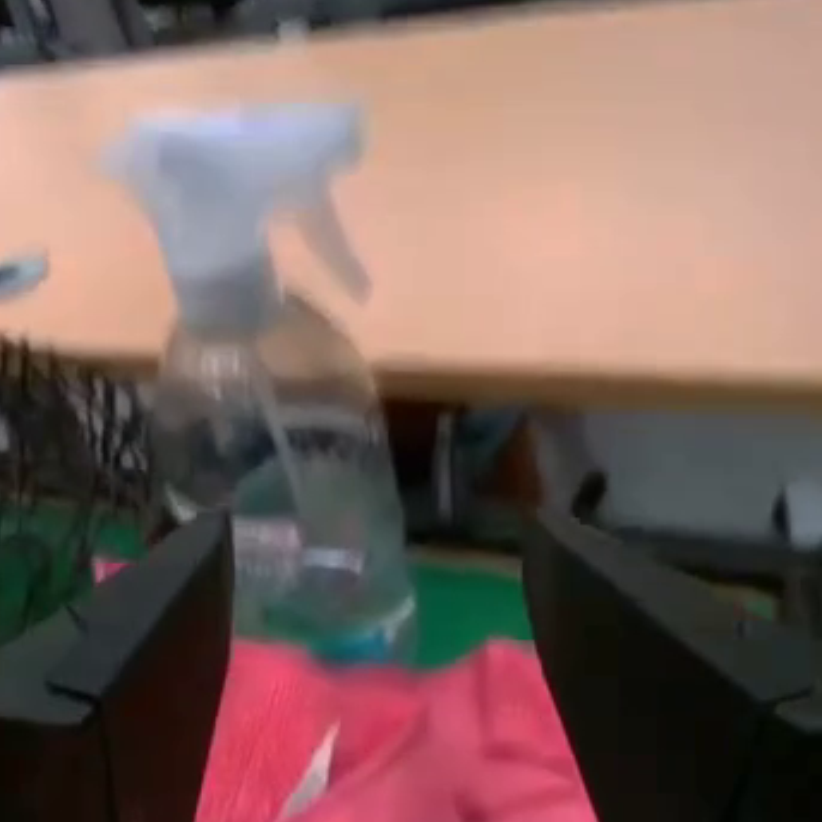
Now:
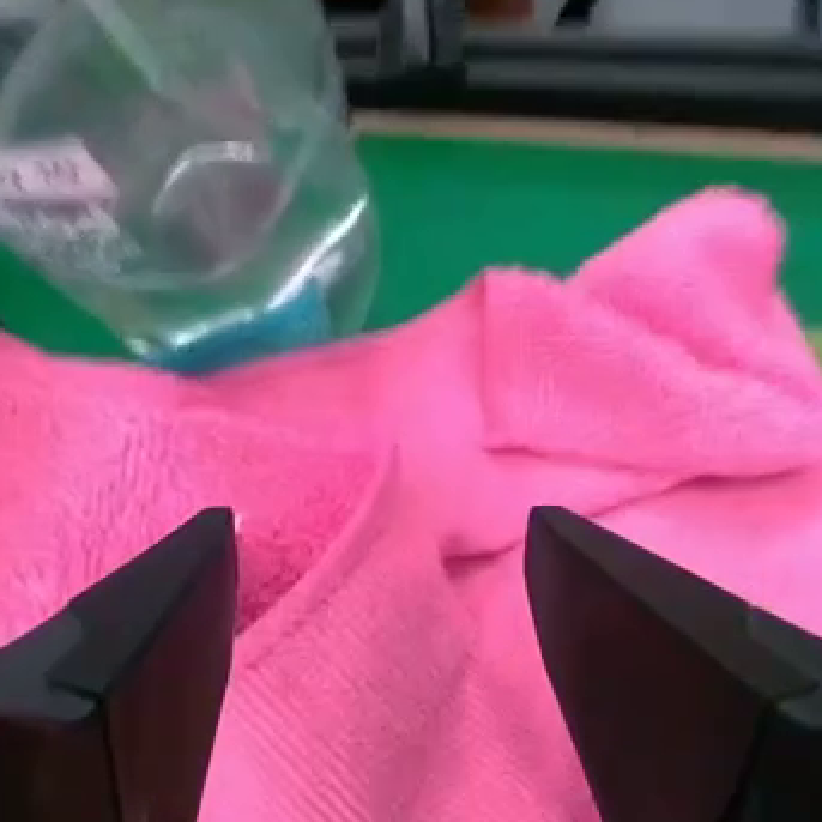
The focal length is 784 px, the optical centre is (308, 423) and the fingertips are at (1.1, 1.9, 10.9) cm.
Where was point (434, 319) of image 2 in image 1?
[455, 667]
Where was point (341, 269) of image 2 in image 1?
[399, 628]
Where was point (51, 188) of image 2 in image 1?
[271, 540]
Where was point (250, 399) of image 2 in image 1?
[347, 681]
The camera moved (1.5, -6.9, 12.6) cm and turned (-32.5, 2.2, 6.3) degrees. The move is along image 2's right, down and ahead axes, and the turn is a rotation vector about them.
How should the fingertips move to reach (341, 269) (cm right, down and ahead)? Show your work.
Match in image 1: (399, 628)
Lens distortion: small
Corrected for the turn = (399, 628) rotated by (32.5, -2.2, -6.3) degrees = (366, 162)
Disparity in y = 162 - 269 = -107 px
Pixels from centre = 162 - 423 = -261 px
Depth = (focal length * move down - pixels from centre * move ahead) / disparity = (784 * (-6.9) - (-261) * 12.6) / (-107) = (-5409.6 - (-3288.6)) / (-107) = -2121 / (-107) = 19.8 cm
Right of the camera = (x - centre x) * depth / focal length = (341 - 308) * 19.8 / 784 = 0.8 cm
Down from the camera = (y - centre y) * depth / focal length = (269 - 423) * 19.8 / 784 = -3.9 cm
From the fingertips = (right, down, depth) - fingertips = (0.8, -3.9, 19.8) - (1.1, 1.9, 10.9) = (-0.3, -5.8, 8.9) cm
Between the fingers? no
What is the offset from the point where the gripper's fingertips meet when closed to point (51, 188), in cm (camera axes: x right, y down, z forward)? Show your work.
Match in image 1: (271, 540)
Lens distortion: small
Corrected for the turn = (271, 540) rotated by (32.5, -2.2, -6.3) degrees = (223, 80)
Disparity in x = 223 - 51 = 172 px
Pixels from centre = 223 - 308 = -85 px
Depth = (focal length * move right - pixels from centre * move ahead) / disparity = (784 * 1.5 - (-85) * 12.6) / 172 = (1176 - (-1071)) / 172 = 2247 / 172 = 13.1 cm
Right of the camera = (x - centre x) * depth / focal length = (51 - 308) * 13.1 / 784 = -4.3 cm
Down from the camera = (y - centre y) * depth / focal length = (188 - 423) * 13.1 / 784 = -3.9 cm
From the fingertips = (right, down, depth) - fingertips = (-4.3, -3.9, 13.1) - (1.1, 1.9, 10.9) = (-5.4, -5.8, 2.2) cm
Between the fingers? no
